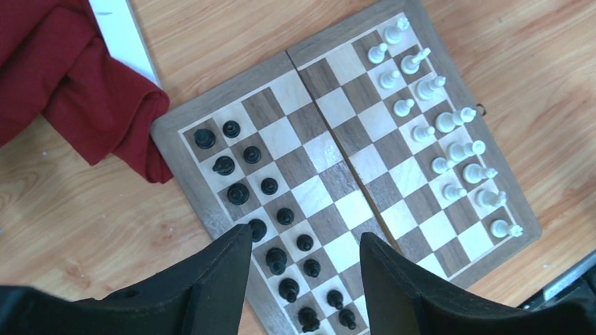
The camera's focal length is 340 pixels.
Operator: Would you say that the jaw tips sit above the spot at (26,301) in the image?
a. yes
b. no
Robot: a.
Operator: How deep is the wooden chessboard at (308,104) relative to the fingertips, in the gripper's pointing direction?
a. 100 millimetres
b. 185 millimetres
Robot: b.
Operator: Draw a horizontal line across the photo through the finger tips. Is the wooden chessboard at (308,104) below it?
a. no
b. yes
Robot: a.
